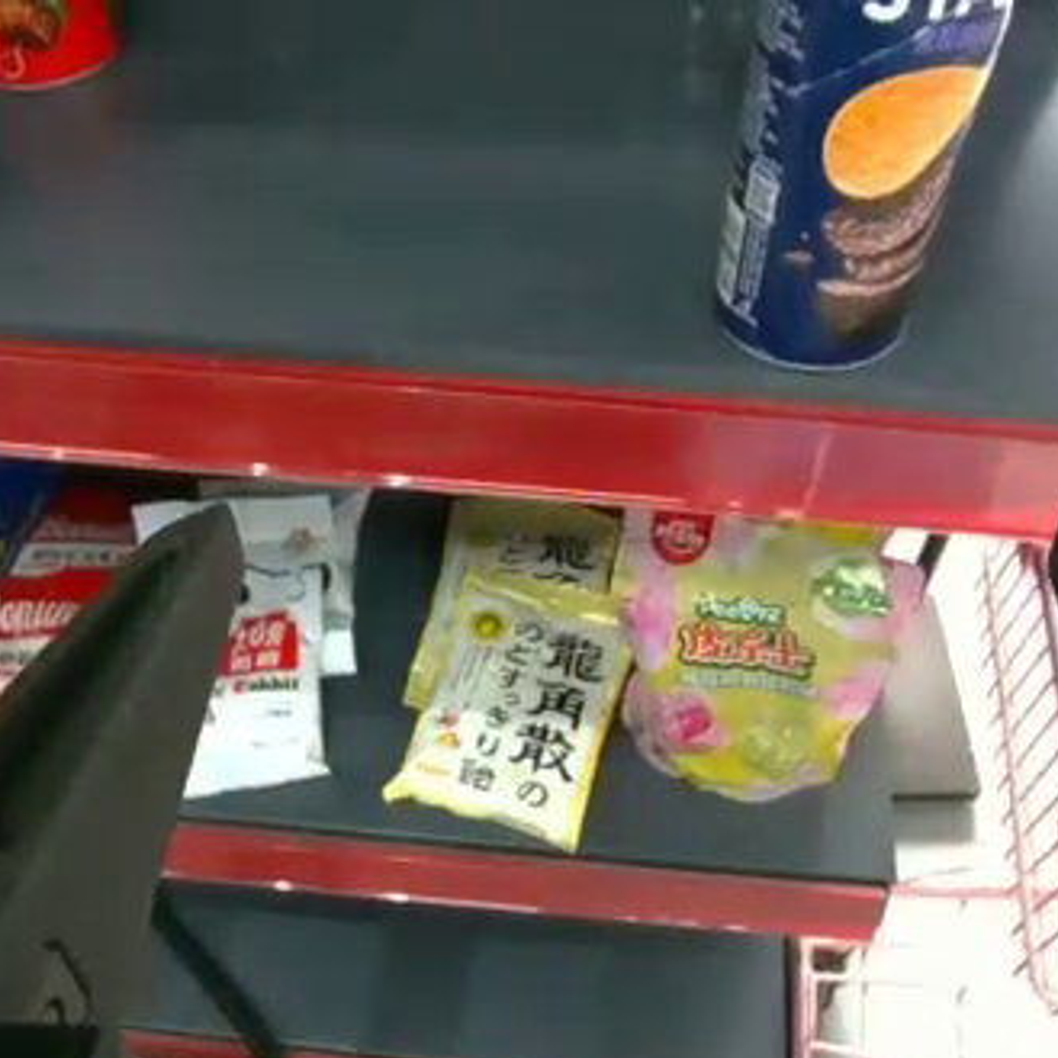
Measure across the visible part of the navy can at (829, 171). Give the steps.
Real size: about 5.9 cm
Edges: (740, 156), (946, 192)
Size in pixels = sqrt((946 - 740)^2 + (192 - 156)^2) = 209 px
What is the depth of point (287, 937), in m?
1.04
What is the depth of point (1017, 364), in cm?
34.6
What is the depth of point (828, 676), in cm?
61.5
